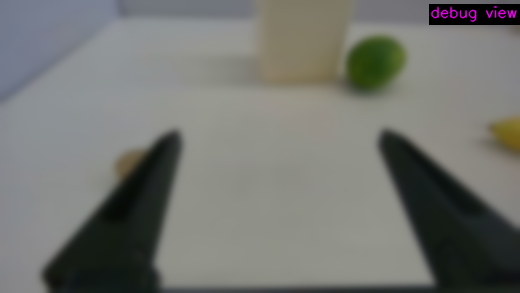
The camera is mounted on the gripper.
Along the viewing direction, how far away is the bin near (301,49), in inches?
13.1 in

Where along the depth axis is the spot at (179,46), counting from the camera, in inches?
18.0 in

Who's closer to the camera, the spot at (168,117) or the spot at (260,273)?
the spot at (260,273)

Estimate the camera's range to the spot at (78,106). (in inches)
12.4 in

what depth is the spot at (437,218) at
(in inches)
3.1 in

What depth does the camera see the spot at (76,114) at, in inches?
11.9 in

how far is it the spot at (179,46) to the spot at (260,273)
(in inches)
16.3 in

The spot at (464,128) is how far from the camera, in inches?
11.5 in

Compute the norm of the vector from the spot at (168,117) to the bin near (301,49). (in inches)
7.2 in

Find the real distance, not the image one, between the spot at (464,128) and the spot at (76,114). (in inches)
17.5 in

